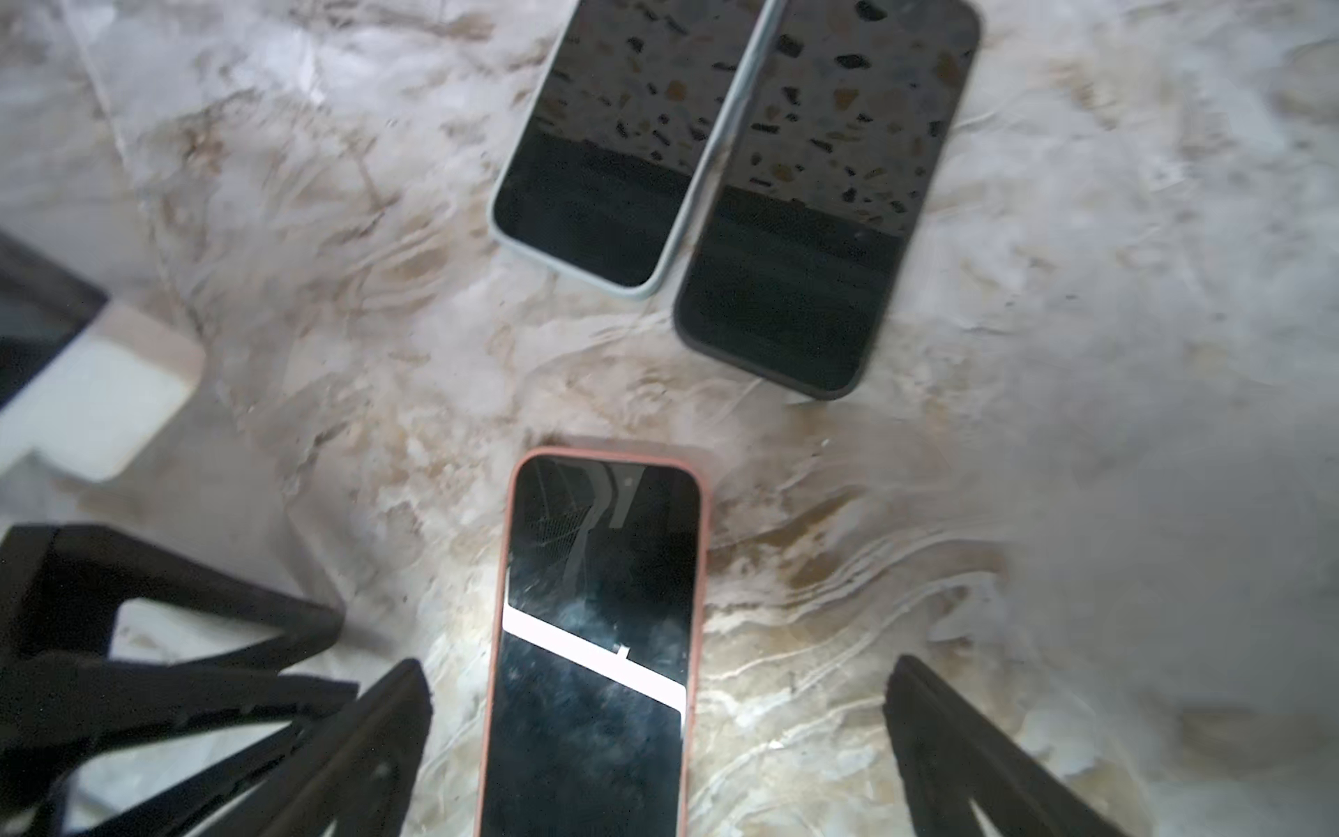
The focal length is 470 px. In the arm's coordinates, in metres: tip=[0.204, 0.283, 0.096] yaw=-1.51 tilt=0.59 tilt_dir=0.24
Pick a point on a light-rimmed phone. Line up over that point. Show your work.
Light-rimmed phone: pixel (602, 138)
Where the gripper would land: (680, 590)
Offset right in the image: about -0.028 m
Offset up in the image: about 0.160 m
Image right, in the arm's axes = (cos(yaw), sin(yaw)) = (cos(-1.51), sin(-1.51)) = (0.061, -0.998)
Image up, in the arm's axes = (-sin(yaw), cos(yaw)) = (0.998, 0.061)
Move = offset right * image right + offset up * image up = -0.028 * (0.061, -0.998) + 0.160 * (0.998, 0.061) = (0.158, 0.038) m
Target = tip + move = (0.204, 0.283) + (0.158, 0.038) = (0.362, 0.321) m
Distance to move = sqrt(0.158^2 + 0.038^2) = 0.163 m
Lined up before moving (within 0.02 m)? 0.163 >= 0.02, so no
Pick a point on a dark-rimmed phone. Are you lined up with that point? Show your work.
Dark-rimmed phone: pixel (818, 196)
Where the gripper would land: (680, 590)
Offset right in the image: about 0.052 m
Offset up in the image: about 0.134 m
Image right, in the arm's axes = (cos(yaw), sin(yaw)) = (cos(-1.51), sin(-1.51)) = (0.061, -0.998)
Image up, in the arm's axes = (-sin(yaw), cos(yaw)) = (0.998, 0.061)
Move = offset right * image right + offset up * image up = 0.052 * (0.061, -0.998) + 0.134 * (0.998, 0.061) = (0.137, -0.044) m
Target = tip + move = (0.204, 0.283) + (0.137, -0.044) = (0.341, 0.239) m
Distance to move = sqrt(0.137^2 + (-0.044)^2) = 0.144 m
Lined up (within 0.02 m)? 0.144 >= 0.02, so no
